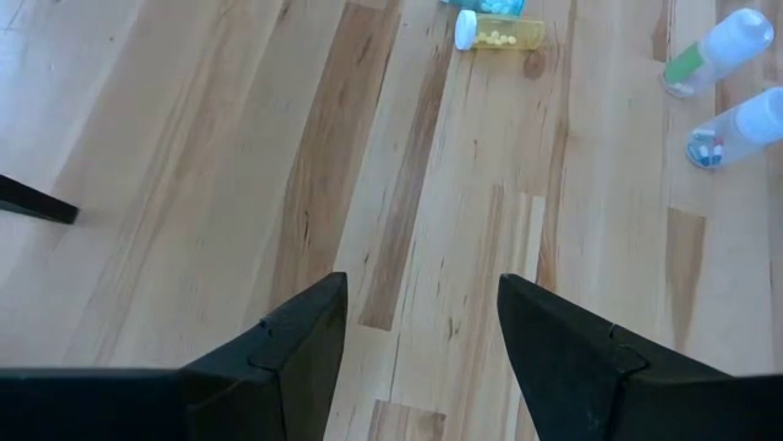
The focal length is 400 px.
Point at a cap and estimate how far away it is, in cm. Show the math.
Location: (760, 115)
Endpoints: (759, 94), (759, 143)
Span in the image = 143 − 94 = 49 px
Actual span ≈ 3.1 cm
Depth = focal length × actual span / span in the image = 400 × 3.1 / 49 = 25.3 cm
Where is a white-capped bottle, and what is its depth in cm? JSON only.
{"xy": [740, 37], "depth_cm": 25.9}
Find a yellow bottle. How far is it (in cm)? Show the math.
Location: (485, 31)
Endpoints: (455, 30), (543, 30)
Span in the image = 543 − 455 = 88 px
Actual span ≈ 6.8 cm
Depth = focal length × actual span / span in the image = 400 × 6.8 / 88 = 30.9 cm
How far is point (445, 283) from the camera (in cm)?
25.5
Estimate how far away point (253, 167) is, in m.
0.257
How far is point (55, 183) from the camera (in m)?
0.238
